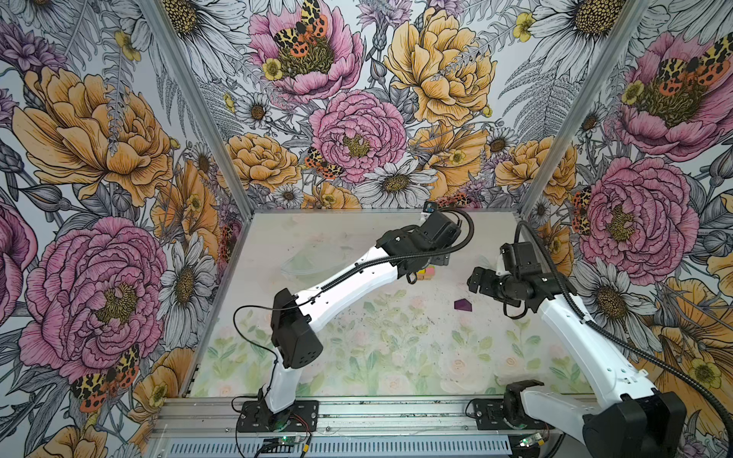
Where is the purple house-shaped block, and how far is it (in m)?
(461, 304), 0.962 m
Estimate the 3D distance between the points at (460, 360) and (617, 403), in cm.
47.3
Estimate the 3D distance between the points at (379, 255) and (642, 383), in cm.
43.0
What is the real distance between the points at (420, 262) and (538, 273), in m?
0.264
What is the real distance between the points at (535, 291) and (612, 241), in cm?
46.8
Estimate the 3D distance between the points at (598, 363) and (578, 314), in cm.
8.0
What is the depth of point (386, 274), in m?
0.514
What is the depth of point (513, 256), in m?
0.635
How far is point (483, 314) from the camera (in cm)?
93.6
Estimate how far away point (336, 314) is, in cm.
50.6
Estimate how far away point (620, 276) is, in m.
0.796
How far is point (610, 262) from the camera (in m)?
0.830
